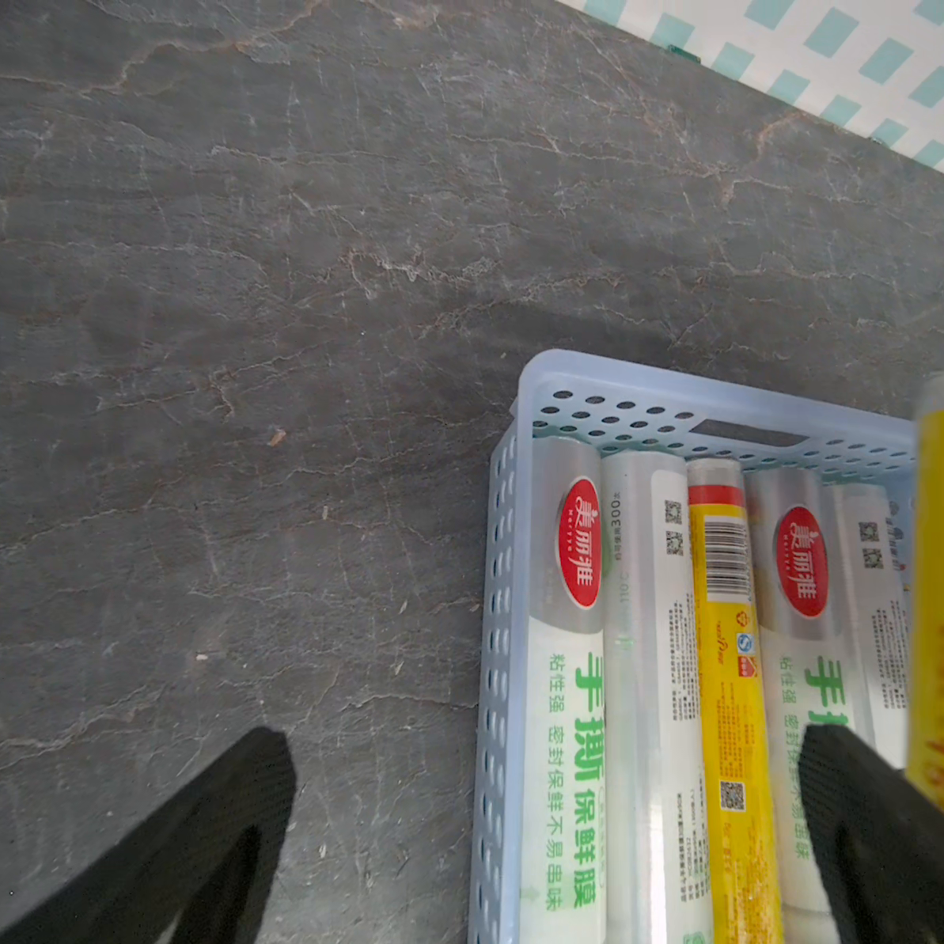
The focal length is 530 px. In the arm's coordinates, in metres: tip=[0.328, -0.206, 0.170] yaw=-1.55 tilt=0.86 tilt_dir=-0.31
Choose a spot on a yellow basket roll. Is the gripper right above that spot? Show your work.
Yellow basket roll: at (728, 658)
Going straight down, the gripper lands at: (410, 698)
Error right in the picture ≈ 0.139 m
Error up in the picture ≈ 0.015 m
Picture right, in the arm's axes = (cos(yaw), sin(yaw)) = (cos(-1.55), sin(-1.55)) = (0.021, -1.000)
Picture up, in the arm's axes = (-sin(yaw), cos(yaw)) = (1.000, 0.021)
Move = error right × picture right + error up × picture up = 0.139 × (0.021, -1.000) + 0.015 × (1.000, 0.021) = (0.018, -0.139) m
New position = tip + move = (0.328, -0.206) + (0.018, -0.139) = (0.346, -0.345) m
Distance to move = √(0.018² + (-0.139)²) = 0.140 m
Lined up (within 0.02 m)? 0.140 ≥ 0.02, so no
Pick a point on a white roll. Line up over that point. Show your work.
White roll: at (574, 658)
Going straight down, the gripper lands at: (410, 698)
Error right in the picture ≈ 0.056 m
Error up in the picture ≈ 0.016 m
Picture right, in the arm's axes = (cos(yaw), sin(yaw)) = (cos(-1.55), sin(-1.55)) = (0.021, -1.000)
Picture up, in the arm's axes = (-sin(yaw), cos(yaw)) = (1.000, 0.021)
Move = error right × picture right + error up × picture up = 0.056 × (0.021, -1.000) + 0.016 × (1.000, 0.021) = (0.017, -0.056) m
New position = tip + move = (0.328, -0.206) + (0.017, -0.056) = (0.345, -0.262) m
Distance to move = √(0.017² + (-0.056)²) = 0.059 m
Lined up before the move (within 0.02 m)? 0.059 ≥ 0.02, so no
